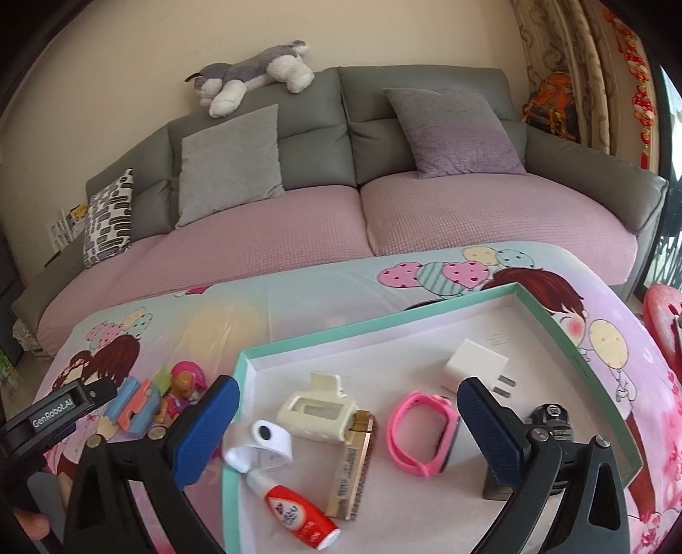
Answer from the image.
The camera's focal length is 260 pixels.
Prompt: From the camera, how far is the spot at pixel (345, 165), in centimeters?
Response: 84.7 cm, roughly.

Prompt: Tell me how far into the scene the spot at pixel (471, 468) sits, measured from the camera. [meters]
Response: It's 0.141 m away.

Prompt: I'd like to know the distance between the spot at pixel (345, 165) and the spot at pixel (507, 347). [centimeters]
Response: 84.0 cm

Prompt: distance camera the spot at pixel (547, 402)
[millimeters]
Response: Close to 158 mm.

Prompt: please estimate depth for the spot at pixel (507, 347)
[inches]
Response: Estimated at 8.3 in.

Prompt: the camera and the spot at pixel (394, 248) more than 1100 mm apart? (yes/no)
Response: No.

